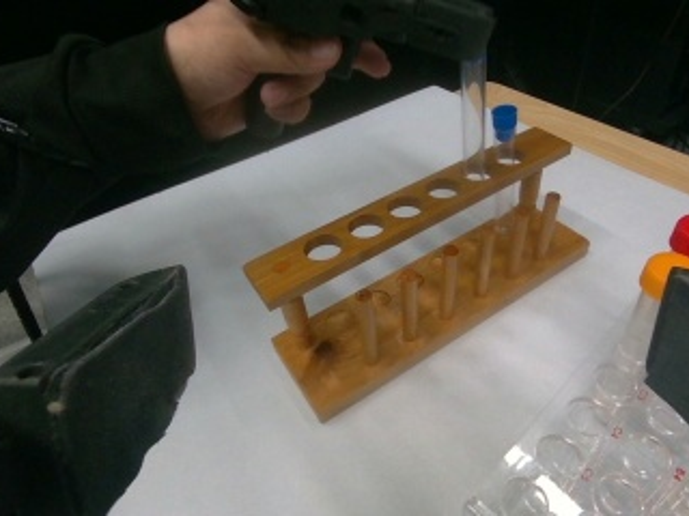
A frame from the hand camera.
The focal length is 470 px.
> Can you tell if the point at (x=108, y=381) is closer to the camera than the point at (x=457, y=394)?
yes
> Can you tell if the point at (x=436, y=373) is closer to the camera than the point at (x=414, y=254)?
yes
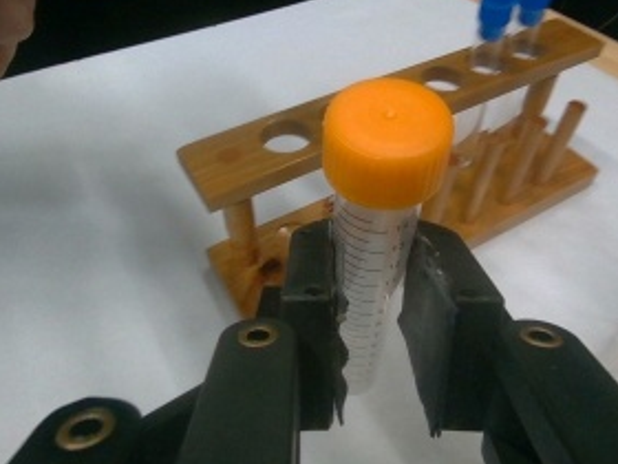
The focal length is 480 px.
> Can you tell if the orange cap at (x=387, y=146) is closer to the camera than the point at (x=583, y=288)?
yes
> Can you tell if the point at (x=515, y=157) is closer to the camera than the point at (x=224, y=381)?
no
